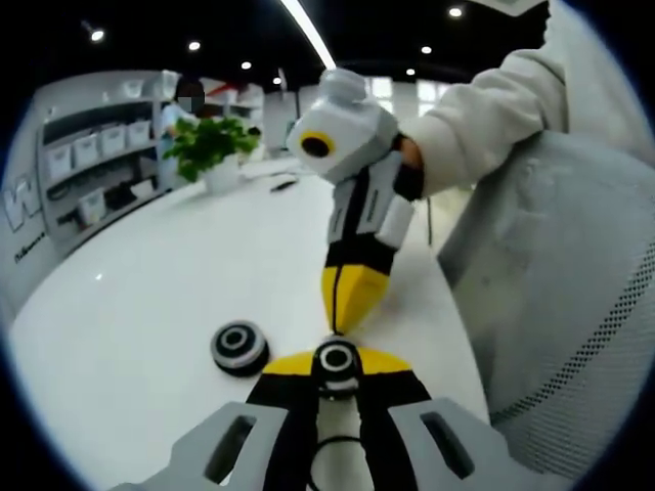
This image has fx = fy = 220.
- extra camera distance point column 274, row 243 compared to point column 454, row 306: 13 centimetres
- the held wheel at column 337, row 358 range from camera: 12 centimetres
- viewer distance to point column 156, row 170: 196 centimetres
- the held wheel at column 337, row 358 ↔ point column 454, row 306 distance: 12 centimetres
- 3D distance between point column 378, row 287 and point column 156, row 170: 312 centimetres
